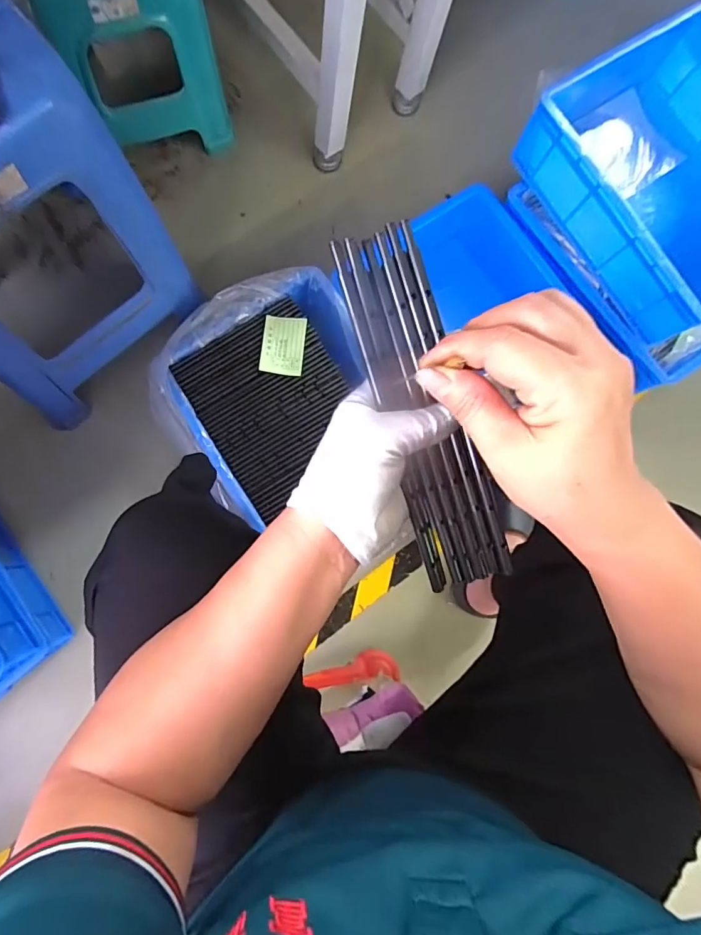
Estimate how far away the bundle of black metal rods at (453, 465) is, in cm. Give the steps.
Opposite edges: (374, 233), (478, 581)
Physical span ≈ 22.0 cm
Span in the image = √((478 − 374)² + (581 − 233)²) = 363 px
Focal length ≈ 460 px
Distance = focal length × physical span / span in the image = 460 × 22.0 / 363 = 27.9 cm
